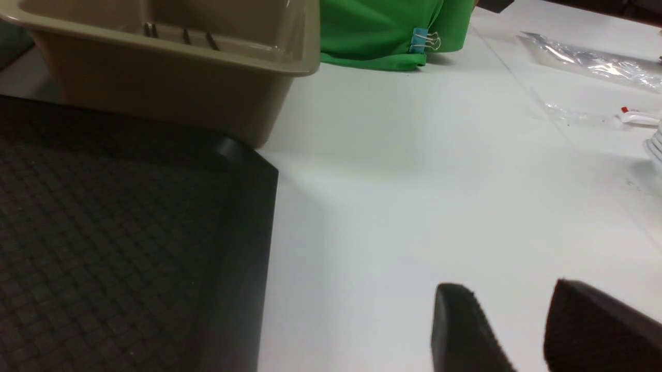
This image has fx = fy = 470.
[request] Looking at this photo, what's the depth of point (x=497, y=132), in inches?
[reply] about 21.5 in
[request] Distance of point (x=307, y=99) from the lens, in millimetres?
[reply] about 519 mm
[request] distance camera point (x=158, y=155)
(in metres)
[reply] about 0.371 m
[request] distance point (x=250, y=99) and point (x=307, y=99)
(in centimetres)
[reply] about 15.1 cm
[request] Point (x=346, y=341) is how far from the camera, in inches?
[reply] about 10.8 in
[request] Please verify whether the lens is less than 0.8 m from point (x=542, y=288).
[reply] yes
